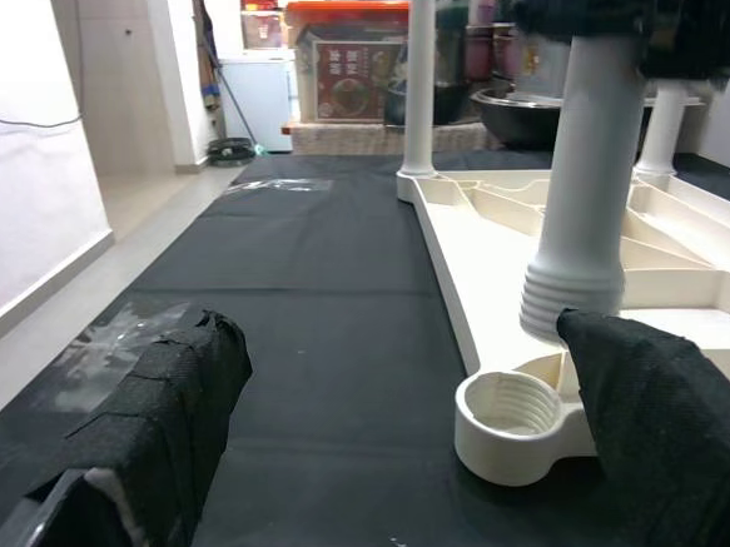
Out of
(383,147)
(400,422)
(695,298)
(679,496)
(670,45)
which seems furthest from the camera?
(383,147)

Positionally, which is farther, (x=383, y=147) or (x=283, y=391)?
(x=383, y=147)

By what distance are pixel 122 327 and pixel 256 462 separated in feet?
0.66

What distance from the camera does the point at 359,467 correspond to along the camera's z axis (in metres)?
0.28

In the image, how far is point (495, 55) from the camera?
1354mm

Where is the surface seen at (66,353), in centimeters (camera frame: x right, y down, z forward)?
(-22.3, 6.0, 38.6)

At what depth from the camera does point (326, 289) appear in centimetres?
47.2

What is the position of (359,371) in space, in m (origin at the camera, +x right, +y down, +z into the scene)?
(-0.003, 0.069, 0.359)

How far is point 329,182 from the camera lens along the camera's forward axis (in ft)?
2.62

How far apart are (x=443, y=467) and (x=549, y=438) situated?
6.0cm

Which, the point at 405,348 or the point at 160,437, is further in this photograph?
the point at 405,348

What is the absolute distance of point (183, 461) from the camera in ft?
0.25

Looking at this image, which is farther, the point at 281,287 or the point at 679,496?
the point at 281,287

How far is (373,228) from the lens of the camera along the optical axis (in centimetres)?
61.1

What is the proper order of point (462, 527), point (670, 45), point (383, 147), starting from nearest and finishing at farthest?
1. point (670, 45)
2. point (462, 527)
3. point (383, 147)

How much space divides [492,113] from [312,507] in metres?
0.97

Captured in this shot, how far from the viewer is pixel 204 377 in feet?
0.28

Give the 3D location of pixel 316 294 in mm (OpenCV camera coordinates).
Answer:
(-43, 20, 465)

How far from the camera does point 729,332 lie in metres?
0.39

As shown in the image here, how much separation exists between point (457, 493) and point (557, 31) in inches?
9.06

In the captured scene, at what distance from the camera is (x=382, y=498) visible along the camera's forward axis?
0.846 feet

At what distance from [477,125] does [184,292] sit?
3.440ft

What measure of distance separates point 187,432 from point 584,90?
0.23 m
